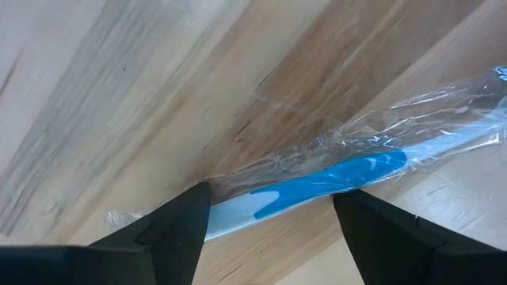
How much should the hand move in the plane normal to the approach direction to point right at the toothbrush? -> 28 mm right and 12 mm up
